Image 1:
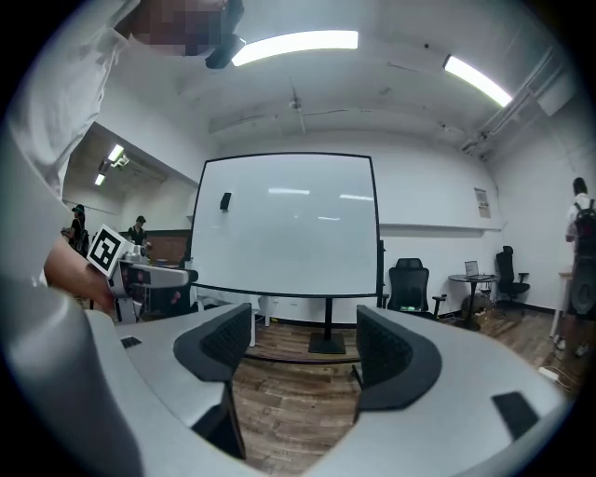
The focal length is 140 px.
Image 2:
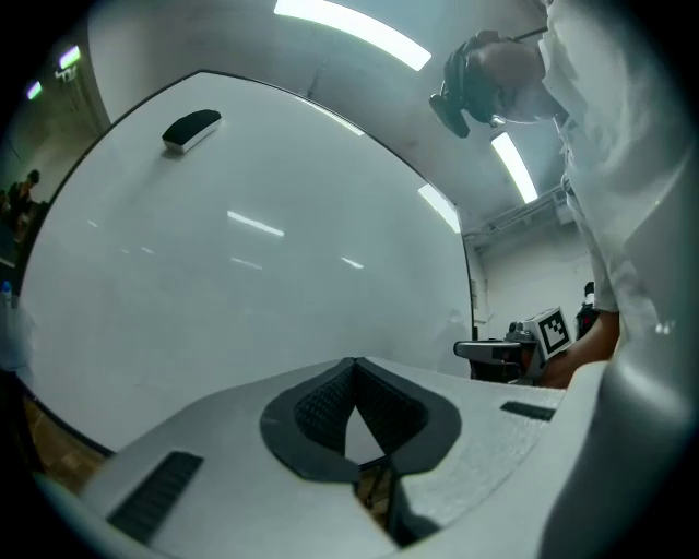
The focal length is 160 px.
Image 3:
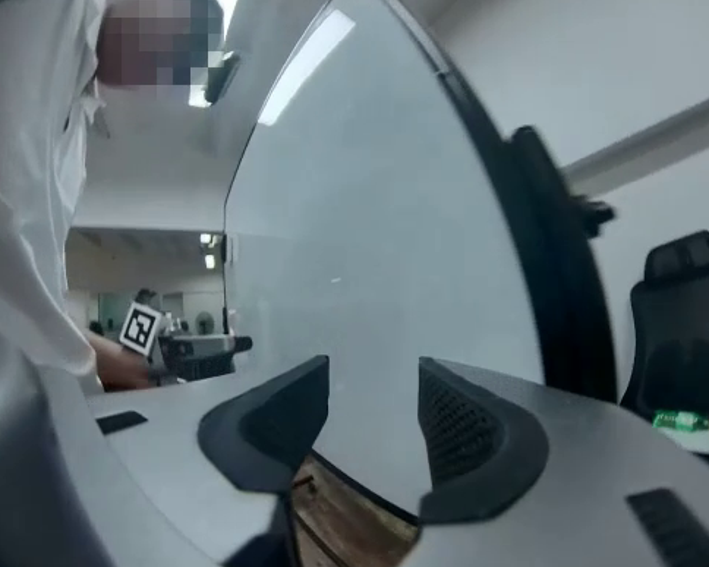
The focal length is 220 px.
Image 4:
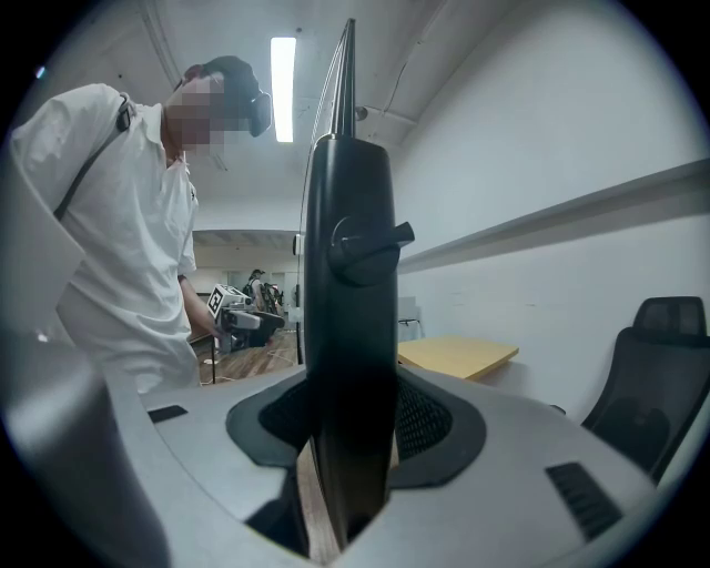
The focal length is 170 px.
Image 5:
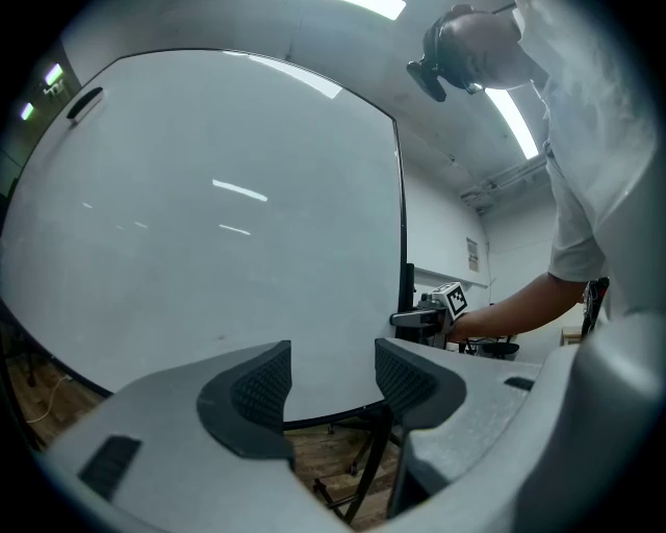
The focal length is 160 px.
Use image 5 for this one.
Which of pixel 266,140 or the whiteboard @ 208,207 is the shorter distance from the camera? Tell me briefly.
Looks like the whiteboard @ 208,207.
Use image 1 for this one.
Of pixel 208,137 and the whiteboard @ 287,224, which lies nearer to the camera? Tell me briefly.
The whiteboard @ 287,224 is the nearer one.
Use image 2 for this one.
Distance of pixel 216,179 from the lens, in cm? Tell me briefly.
That's 21.2 cm.
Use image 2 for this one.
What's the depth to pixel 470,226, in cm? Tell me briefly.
Roughly 284.2 cm.
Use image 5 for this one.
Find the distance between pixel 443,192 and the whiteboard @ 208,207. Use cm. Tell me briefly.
~324.1 cm
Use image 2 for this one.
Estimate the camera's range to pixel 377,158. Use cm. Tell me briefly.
It's about 47.0 cm away.
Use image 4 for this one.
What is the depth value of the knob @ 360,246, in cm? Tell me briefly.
7.7 cm from the camera.
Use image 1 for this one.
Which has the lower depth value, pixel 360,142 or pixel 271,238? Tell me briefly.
It looks like pixel 271,238 is nearer.
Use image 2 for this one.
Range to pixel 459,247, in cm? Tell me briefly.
That's 65.7 cm.
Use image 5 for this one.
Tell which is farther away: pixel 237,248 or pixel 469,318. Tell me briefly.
I think pixel 469,318.
